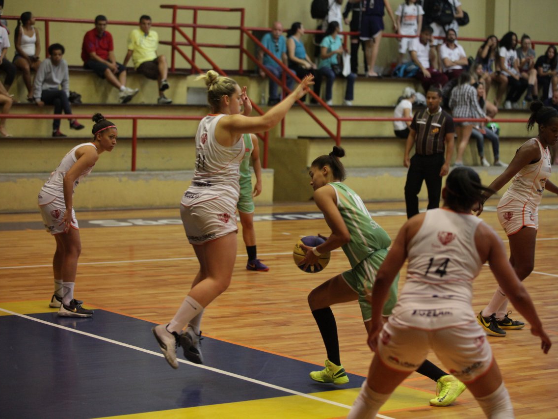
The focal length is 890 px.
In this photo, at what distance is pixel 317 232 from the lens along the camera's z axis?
42.2ft

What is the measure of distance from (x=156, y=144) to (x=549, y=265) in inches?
316

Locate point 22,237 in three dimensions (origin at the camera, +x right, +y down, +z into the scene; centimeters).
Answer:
(-338, 36, 1179)

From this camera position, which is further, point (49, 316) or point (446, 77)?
point (446, 77)

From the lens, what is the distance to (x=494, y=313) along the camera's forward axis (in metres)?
7.24

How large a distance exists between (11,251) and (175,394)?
5.96 meters

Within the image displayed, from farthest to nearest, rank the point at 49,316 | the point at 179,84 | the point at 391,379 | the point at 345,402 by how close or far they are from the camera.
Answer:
the point at 179,84 > the point at 49,316 > the point at 345,402 > the point at 391,379

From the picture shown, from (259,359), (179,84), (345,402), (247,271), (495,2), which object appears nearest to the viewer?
(345,402)

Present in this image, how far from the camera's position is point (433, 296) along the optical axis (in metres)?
3.81

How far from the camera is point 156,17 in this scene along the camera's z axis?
18960 millimetres

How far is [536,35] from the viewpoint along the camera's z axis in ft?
77.2

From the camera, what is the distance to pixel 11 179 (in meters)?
14.1

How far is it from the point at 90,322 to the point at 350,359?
223 cm

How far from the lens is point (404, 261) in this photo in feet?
12.9

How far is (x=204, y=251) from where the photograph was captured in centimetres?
567

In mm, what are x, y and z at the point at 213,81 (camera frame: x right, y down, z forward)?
(-422, -822, 5710)

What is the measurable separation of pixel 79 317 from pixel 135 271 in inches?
92.7

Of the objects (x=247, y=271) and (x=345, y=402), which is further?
(x=247, y=271)

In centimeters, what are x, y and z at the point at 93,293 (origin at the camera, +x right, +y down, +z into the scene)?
(-176, 80, 846)

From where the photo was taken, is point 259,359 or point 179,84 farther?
point 179,84

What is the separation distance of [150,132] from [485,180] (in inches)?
275

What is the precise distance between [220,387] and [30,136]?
35.2 feet

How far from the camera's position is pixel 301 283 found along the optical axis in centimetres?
927
